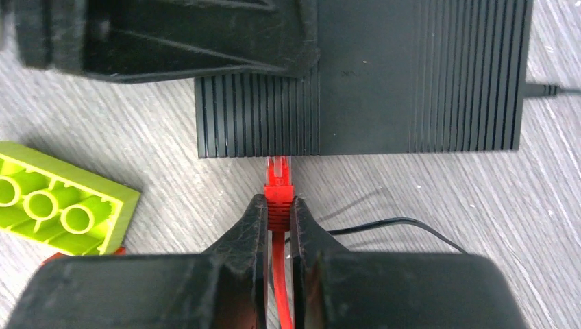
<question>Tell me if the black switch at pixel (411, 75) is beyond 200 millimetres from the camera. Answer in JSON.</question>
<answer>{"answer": false}</answer>
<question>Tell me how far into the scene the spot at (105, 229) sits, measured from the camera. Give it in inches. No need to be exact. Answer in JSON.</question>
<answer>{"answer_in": 6}</answer>
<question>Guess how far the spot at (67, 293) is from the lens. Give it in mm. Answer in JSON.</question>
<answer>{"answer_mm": 32}</answer>
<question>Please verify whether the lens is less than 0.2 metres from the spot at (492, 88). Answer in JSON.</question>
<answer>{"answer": true}</answer>
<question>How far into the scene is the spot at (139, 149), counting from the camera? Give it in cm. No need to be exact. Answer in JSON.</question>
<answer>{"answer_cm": 15}</answer>
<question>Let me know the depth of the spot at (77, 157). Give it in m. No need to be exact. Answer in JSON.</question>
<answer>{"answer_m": 0.14}</answer>
